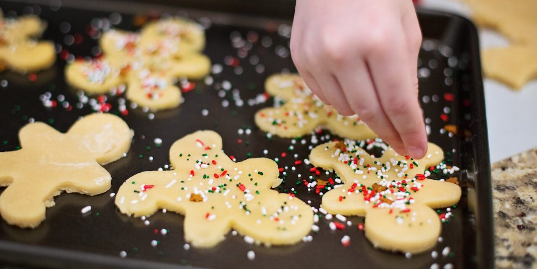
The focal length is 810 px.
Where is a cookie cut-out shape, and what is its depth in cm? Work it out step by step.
Pixel: (217, 195)
Endpoints: (133, 176), (312, 216)
Size in pixels = √((312 - 133)² + (216 - 176)²) = 183 px
Real size ≈ 8.7 cm
Distance from the camera = focal length × real size / size in pixels = 810 × 8.7 / 183 = 38.5 cm
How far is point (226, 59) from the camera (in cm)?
50.2
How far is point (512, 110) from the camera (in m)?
0.480
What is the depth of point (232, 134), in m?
0.436
